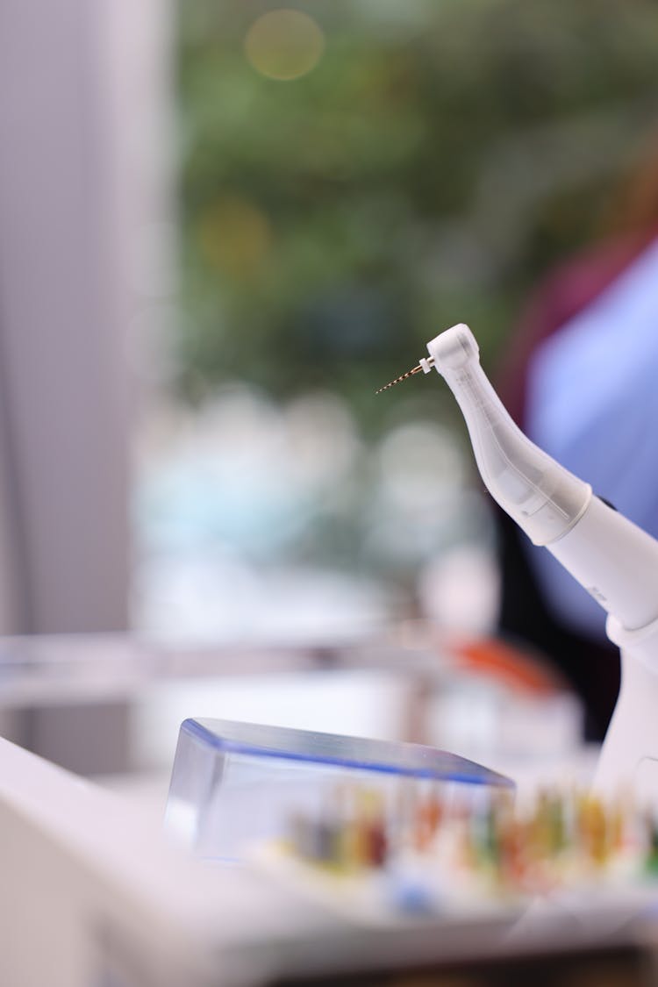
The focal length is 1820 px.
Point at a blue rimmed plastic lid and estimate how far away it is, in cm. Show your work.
Location: (340, 751)
Endpoints: (181, 727), (512, 781)
Span in the image = sqrt((512 - 181)**2 + (781 - 727)**2) = 335 px
True span ~ 10.8 cm
Distance = focal length * true span / span in the image = 1820 * 10.8 / 335 = 58.7 cm
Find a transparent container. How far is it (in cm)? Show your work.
Location: (296, 779)
Endpoints: (168, 794), (509, 779)
Span in the image = sqrt((509 - 168)**2 + (794 - 779)**2) = 341 px
True span ~ 10.5 cm
Distance = focal length * true span / span in the image = 1820 * 10.5 / 341 = 56.0 cm
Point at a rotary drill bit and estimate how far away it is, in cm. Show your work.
Location: (410, 373)
Endpoints: (375, 393), (433, 361)
Span in the image = sqrt((433 - 375)**2 + (393 - 361)**2) = 66 px
True span ~ 2.3 cm
Distance = focal length * true span / span in the image = 1820 * 2.3 / 66 = 63.4 cm
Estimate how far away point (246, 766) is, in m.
0.55
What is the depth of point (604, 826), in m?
0.54
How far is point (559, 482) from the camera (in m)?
0.62
